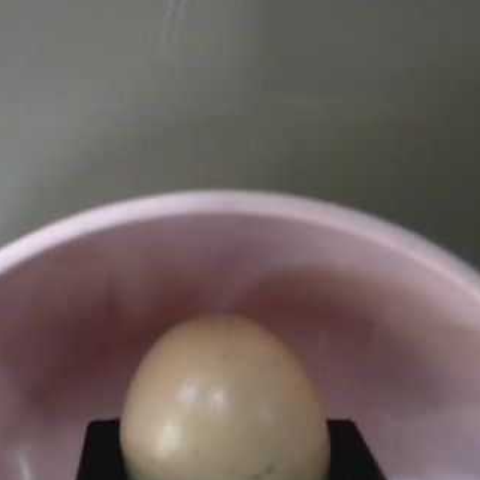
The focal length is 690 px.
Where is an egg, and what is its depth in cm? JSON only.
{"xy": [225, 438], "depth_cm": 12.0}
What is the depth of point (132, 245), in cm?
11.8
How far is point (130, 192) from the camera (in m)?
0.157
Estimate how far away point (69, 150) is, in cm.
15.5
